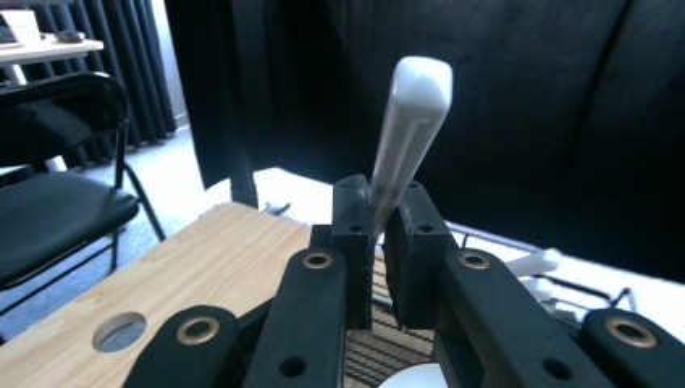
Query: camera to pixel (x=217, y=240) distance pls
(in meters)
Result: Around 0.493 m.
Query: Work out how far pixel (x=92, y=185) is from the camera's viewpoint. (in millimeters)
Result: It's 967 mm away.
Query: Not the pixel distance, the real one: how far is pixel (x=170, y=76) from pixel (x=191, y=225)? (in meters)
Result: Somewhere around 2.158 m.
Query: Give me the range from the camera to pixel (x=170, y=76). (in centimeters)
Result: Depth: 229.5 cm.
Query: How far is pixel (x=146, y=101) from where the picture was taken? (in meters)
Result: I'd estimate 2.103 m.
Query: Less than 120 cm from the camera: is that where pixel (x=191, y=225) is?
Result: Yes.
